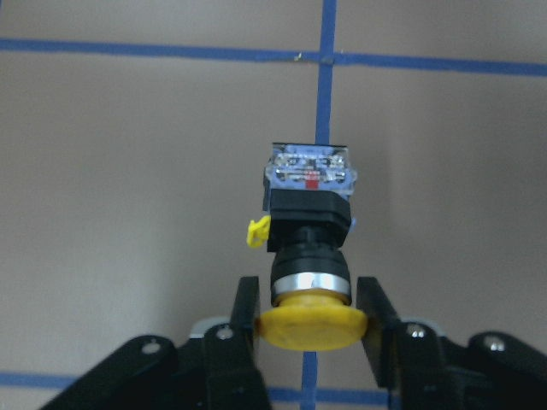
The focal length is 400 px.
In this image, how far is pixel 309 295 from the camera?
0.450 ft

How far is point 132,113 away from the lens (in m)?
0.28

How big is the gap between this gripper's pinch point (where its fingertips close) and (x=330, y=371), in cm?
12.7

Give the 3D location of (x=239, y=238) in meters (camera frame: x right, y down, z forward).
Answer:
(-0.027, 0.024, 0.270)

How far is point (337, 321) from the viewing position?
0.433ft

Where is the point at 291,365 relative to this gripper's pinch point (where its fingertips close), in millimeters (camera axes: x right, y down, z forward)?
(-5, 67, 103)

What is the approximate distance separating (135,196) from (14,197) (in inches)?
3.28

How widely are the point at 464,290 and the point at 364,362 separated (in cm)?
8.2

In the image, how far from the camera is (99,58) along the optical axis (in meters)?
0.28

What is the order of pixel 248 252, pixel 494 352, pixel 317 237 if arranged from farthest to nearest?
pixel 248 252 > pixel 317 237 > pixel 494 352

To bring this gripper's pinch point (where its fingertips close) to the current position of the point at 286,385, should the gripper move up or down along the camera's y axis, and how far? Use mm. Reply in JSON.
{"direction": "down", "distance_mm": 80}

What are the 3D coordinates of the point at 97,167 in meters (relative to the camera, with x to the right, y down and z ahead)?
(-0.126, -0.025, 0.275)

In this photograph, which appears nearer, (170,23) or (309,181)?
(309,181)

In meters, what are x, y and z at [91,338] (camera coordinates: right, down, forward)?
(-0.125, 0.089, 0.263)

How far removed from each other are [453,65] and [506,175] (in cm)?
8.6

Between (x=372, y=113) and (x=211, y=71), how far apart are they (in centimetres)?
11.7

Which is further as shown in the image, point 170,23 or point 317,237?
point 170,23

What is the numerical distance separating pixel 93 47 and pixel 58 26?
31 mm

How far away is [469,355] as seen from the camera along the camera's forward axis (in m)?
0.11

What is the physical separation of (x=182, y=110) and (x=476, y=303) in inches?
9.42

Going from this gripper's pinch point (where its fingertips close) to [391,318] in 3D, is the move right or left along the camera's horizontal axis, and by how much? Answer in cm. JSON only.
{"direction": "right", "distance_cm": 2.3}

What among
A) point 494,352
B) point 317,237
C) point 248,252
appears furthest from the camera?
point 248,252

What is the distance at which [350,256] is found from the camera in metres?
0.27

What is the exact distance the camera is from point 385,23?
0.29 metres

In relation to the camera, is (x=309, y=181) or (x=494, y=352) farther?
(x=309, y=181)

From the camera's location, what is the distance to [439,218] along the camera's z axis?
0.27 metres

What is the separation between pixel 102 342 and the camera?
0.26 meters
